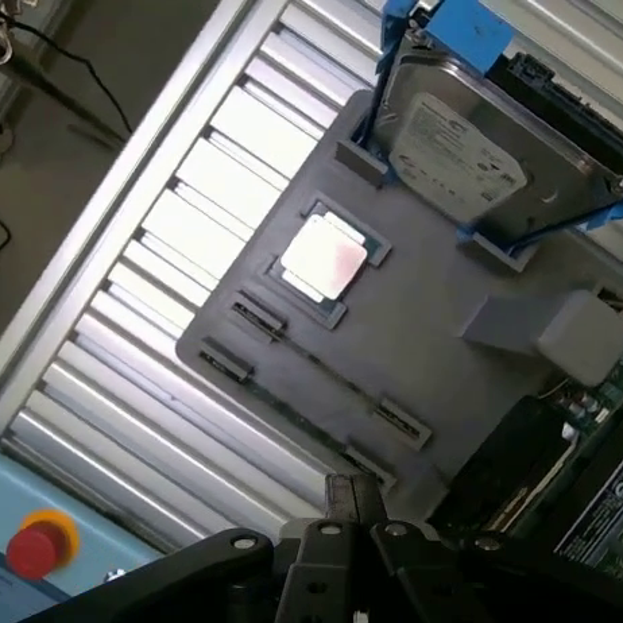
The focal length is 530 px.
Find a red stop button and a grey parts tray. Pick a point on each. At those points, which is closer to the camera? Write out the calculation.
Red stop button: pixel (39, 546), depth: about 29.4 cm
Grey parts tray: pixel (331, 327), depth: about 32.6 cm
Comparison: 29.4 < 32.6
Closer: red stop button
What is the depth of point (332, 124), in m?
0.333
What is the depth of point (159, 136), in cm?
34.4
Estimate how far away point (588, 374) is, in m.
0.198
